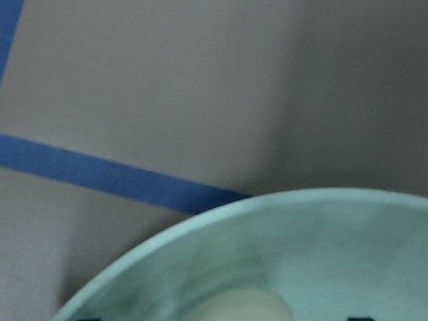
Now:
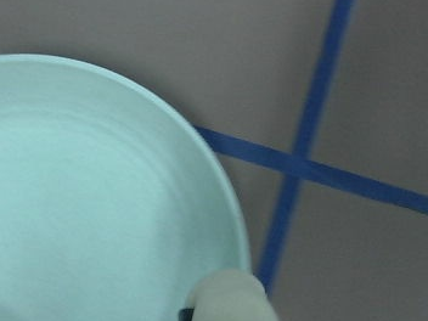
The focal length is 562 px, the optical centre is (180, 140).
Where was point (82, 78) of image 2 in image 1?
[405, 219]
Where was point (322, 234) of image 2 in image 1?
out of view
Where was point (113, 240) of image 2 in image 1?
out of view
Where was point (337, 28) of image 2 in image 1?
out of view
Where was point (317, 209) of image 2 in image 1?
out of view
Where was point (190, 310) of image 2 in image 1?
on the gripper
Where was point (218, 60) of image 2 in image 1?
out of view
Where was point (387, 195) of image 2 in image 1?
out of view
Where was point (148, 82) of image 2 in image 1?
out of view
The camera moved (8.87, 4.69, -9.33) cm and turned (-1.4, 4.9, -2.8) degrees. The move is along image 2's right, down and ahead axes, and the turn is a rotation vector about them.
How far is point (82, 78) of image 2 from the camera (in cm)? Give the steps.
Match in image 1: (405, 219)
Lens distortion: small
Corrected for the turn = (405, 219) rotated by (1.4, -4.9, 2.8) degrees = (347, 212)
Shift in x = 347 − 82 = 265 px
Pixels from centre = 347 − 180 = 167 px
Depth = (focal length × move right − pixels from centre × move ahead) ÷ shift = (562 × 8.87 − 167 × (-9.33)) ÷ 265 = (4984.94 − (-1558.11)) ÷ 265 = 6543.05 ÷ 265 = 24.7 cm
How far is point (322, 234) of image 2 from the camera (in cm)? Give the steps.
Match in image 1: out of view, so can't triangulate
Estimated depth ≈ 28.1 cm
